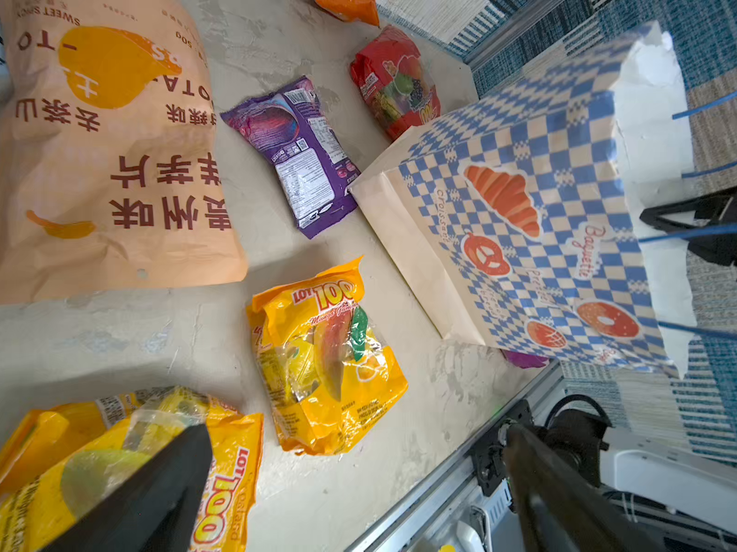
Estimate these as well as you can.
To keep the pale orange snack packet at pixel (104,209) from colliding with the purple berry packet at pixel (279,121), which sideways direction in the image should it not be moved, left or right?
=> Right
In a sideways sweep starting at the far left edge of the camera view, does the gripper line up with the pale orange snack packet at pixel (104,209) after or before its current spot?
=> Before
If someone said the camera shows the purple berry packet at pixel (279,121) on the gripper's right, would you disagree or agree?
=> Disagree
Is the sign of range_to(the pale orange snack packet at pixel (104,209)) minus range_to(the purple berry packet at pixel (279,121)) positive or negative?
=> Negative
